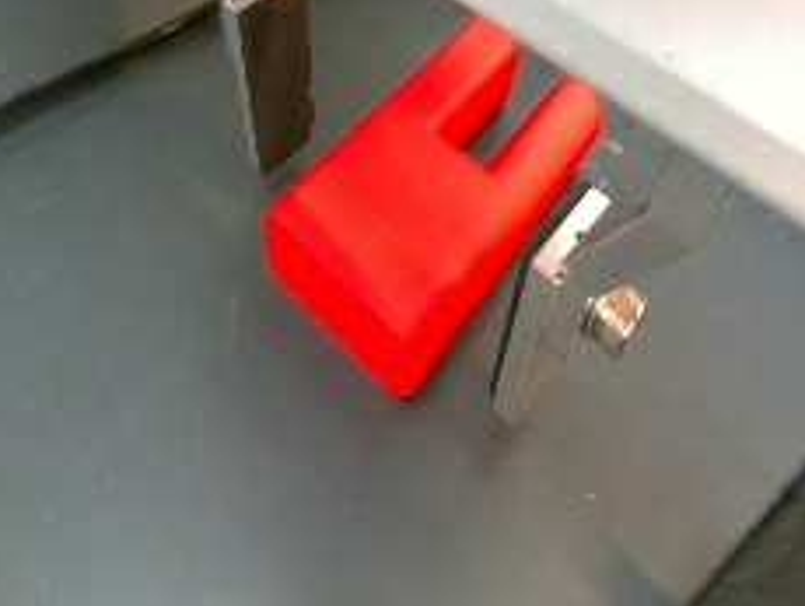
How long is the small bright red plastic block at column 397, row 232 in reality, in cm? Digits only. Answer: 10.2
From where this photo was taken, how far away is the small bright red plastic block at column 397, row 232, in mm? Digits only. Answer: 140
